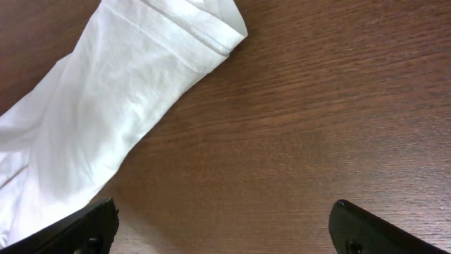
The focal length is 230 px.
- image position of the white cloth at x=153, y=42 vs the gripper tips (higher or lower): Higher.
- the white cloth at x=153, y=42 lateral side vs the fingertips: Left.
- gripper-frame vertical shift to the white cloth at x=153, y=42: Up: 2.2 inches.
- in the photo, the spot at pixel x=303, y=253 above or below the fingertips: Below.
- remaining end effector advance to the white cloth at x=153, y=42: 5.1 inches.
